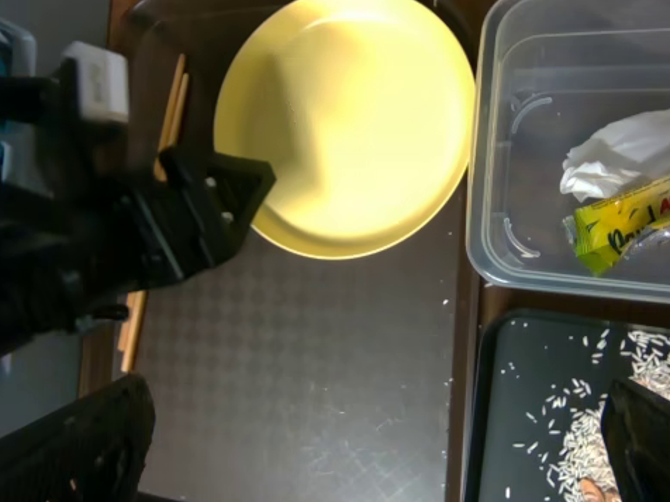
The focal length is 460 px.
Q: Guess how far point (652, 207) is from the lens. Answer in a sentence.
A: Point (652, 207) is at a depth of 0.230 meters.
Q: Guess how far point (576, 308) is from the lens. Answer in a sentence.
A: Point (576, 308) is at a depth of 0.273 meters.
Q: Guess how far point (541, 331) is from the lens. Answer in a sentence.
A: Point (541, 331) is at a depth of 0.278 meters.
